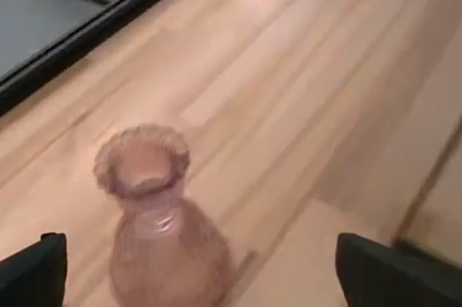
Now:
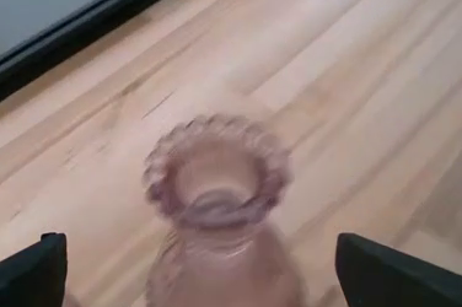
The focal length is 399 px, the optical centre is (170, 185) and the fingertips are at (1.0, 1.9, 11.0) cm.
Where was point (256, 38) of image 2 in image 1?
[181, 70]
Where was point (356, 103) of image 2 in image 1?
[262, 114]
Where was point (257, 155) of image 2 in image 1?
[170, 148]
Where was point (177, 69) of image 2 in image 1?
[119, 100]
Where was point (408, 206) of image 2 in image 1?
[304, 186]
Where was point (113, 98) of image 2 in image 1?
[67, 128]
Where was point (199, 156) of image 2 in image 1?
[132, 155]
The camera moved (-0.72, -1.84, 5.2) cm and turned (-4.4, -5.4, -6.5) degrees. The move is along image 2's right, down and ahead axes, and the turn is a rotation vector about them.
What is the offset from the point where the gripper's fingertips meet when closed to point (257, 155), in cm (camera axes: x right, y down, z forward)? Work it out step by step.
In image 1: (170, 148)
Lens distortion: small
Corrected for the turn = (170, 148) rotated by (4.4, 5.4, 6.5) degrees = (214, 119)
Shift in x = 214 − 257 = -43 px
Pixels from centre = 214 − 170 = 44 px
Depth = (focal length × move right − pixels from centre × move ahead) ÷ shift = (399 × (-0.72) − 44 × 5.2) ÷ (-43) = (-287.28 − 228.8) ÷ (-43) = -516.08 ÷ (-43) = 12.0 cm
Right of the camera = (x − centre x) × depth ÷ focal length = (257 − 170) × 12.0 ÷ 399 = 2.6 cm
Down from the camera = (y − centre y) × depth ÷ focal length = (155 − 185) × 12.0 ÷ 399 = -0.9 cm
Offset = (right, down, depth) − fingertips = (2.6, -0.9, 12.0) − (1.0, 1.9, 11.0) = (1.6, -2.8, 1.0) cm
Would the fingertips close on that exact spot? no
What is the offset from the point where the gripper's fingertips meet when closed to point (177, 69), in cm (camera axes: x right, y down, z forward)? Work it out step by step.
In image 1: (119, 100)
Lens distortion: small
Corrected for the turn = (119, 100) rotated by (4.4, 5.4, 6.5) degrees = (168, 65)
Shift in x = 168 − 177 = -9 px, too small to triangulate
Estimated depth ≈ 27.8 cm
Right of the camera = (x − centre x) × depth ÷ focal length = (177 − 170) × 27.8 ÷ 399 = 0.5 cm
Down from the camera = (y − centre y) × depth ÷ focal length = (69 − 185) × 27.8 ÷ 399 = -8.1 cm
Offset = (right, down, depth) − fingertips = (0.5, -8.1, 27.8) − (1.0, 1.9, 11.0) = (-0.5, -10.0, 16.8) cm
Would the fingertips close on that exact spot? no
